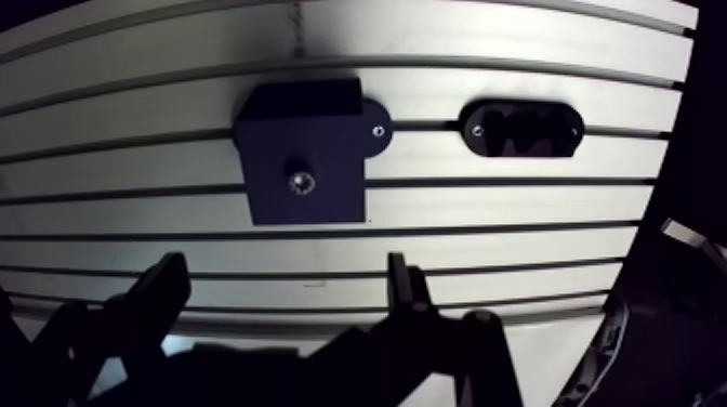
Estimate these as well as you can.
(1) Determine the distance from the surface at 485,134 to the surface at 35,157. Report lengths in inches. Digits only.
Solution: 16.2
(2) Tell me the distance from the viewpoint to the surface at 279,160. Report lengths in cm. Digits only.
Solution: 24.1
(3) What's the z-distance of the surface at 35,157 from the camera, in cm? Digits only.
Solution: 31.1
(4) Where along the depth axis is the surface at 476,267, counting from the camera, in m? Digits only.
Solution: 0.394
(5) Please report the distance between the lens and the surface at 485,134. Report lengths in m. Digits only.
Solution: 0.296
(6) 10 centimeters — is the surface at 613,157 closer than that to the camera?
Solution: no
